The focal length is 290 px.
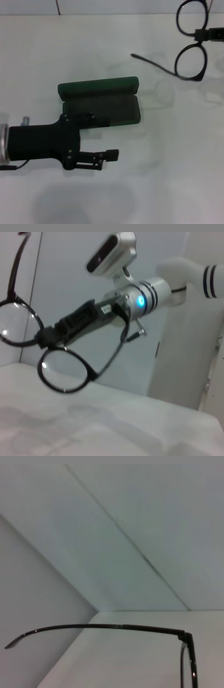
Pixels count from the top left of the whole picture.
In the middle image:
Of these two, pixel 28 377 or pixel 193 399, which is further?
pixel 193 399

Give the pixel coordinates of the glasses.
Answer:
[62,369]

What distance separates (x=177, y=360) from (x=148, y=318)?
1002 mm

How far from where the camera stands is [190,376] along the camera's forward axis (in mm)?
1792

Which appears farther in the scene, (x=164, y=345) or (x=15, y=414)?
(x=164, y=345)

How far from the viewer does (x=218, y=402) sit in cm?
183.9

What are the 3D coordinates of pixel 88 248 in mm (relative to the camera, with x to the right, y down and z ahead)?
(-65, -260, 804)

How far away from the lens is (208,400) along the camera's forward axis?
6.051 feet

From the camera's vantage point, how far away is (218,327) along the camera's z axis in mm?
1789

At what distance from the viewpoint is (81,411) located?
61.1 centimetres

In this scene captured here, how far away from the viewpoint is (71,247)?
2.667 ft

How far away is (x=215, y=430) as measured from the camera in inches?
26.64

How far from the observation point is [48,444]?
1.490 feet

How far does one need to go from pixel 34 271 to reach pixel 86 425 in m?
0.49

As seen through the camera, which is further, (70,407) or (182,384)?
(182,384)

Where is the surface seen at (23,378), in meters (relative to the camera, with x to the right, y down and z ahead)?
(-0.221, 0.087, 0.738)

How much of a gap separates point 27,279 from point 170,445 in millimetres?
566

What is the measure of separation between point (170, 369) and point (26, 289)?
1.14 meters
